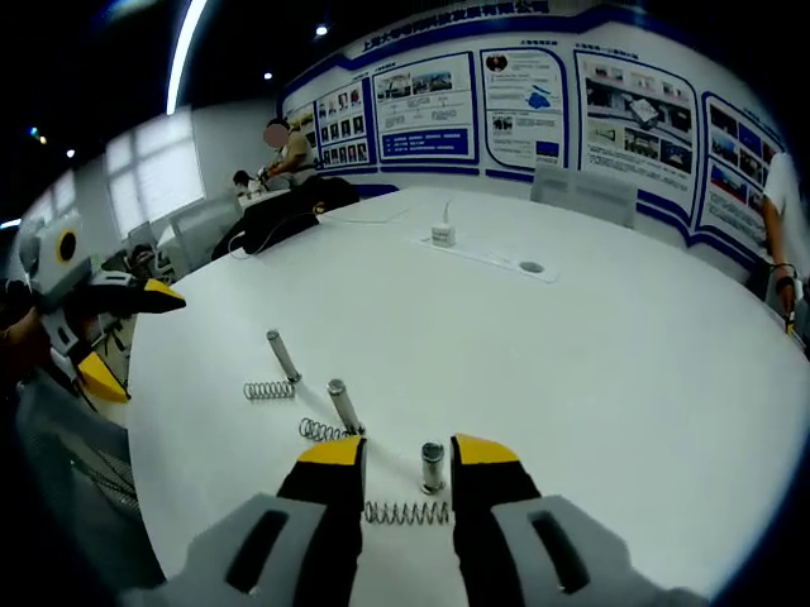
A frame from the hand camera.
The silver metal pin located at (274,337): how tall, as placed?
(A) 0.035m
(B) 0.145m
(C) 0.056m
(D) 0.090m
C
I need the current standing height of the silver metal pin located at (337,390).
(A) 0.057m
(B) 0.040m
A
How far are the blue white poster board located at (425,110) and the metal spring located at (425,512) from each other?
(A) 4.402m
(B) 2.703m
B
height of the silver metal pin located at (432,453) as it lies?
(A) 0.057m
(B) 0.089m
A
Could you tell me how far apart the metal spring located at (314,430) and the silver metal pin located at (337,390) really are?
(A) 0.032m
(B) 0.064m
B
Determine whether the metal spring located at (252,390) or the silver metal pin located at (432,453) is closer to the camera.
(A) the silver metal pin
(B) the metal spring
A
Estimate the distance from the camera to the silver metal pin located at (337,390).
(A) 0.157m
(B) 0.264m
A
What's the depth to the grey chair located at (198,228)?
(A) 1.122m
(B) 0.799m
A
